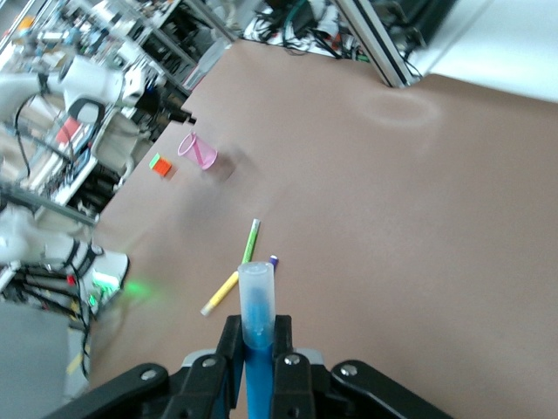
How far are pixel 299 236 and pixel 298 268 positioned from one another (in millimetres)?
71

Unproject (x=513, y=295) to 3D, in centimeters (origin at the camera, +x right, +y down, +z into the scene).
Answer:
(28.6, 10.4, 41.2)

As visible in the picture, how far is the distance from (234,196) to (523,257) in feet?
2.29

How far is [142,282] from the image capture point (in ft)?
3.55

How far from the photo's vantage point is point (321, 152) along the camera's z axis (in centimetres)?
79.2

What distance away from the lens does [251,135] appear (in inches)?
41.95

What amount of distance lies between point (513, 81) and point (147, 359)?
0.99 metres

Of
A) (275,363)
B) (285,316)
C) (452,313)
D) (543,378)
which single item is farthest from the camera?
(452,313)

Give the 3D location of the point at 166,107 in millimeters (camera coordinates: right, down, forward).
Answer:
(-305, -273, 891)

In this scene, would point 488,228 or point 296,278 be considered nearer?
point 488,228

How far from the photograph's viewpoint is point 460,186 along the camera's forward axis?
0.53 m

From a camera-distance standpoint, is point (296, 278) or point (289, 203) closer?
point (296, 278)

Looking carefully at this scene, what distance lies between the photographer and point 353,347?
0.52m

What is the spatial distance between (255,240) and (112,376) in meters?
0.58

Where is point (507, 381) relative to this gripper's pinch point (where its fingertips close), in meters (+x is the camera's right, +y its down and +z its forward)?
(0.267, 0.133, 0.213)

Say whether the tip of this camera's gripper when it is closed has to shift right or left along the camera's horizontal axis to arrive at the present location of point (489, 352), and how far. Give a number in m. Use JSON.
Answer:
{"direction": "right", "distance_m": 0.261}

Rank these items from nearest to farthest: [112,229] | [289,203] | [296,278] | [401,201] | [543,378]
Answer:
[543,378] < [401,201] < [296,278] < [289,203] < [112,229]

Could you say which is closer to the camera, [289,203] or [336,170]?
[336,170]

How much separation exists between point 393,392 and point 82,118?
89.6cm

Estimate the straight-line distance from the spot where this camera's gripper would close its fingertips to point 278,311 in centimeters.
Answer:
50.4

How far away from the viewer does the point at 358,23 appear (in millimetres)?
628

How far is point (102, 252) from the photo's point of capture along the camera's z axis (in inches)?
45.29

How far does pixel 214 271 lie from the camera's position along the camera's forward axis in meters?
0.85

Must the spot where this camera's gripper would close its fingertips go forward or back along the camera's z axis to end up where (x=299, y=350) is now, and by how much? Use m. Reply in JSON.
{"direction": "back", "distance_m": 0.024}

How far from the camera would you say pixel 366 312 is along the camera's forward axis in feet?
1.74

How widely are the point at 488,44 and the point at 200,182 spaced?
0.87m

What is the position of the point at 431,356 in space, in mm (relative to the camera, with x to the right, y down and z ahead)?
(197, 191, 440)
